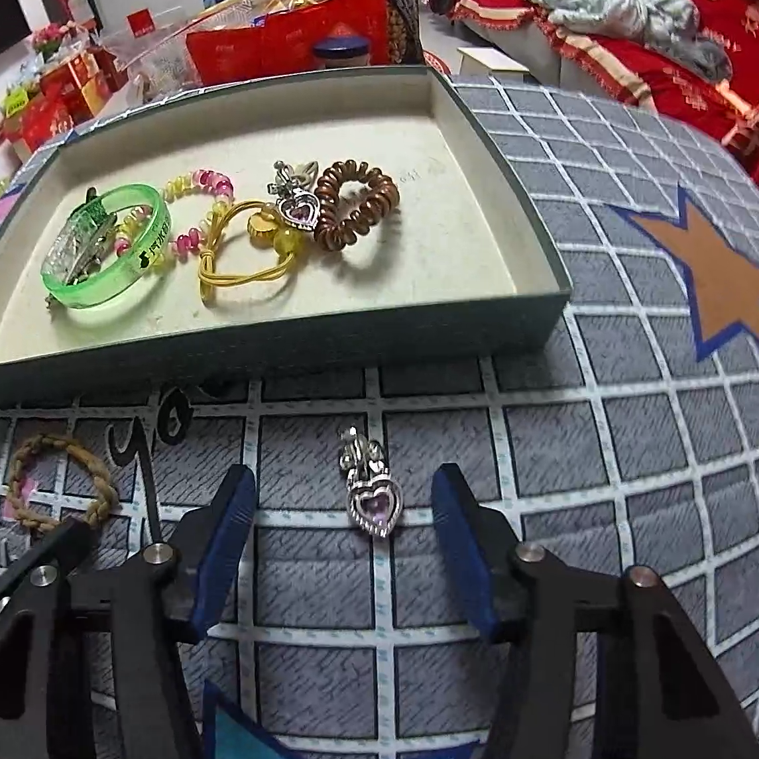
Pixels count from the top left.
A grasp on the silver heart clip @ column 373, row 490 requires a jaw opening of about 1.5 cm.
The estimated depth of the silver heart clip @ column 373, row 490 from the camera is 12.5 cm.
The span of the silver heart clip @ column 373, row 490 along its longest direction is 3.5 cm.
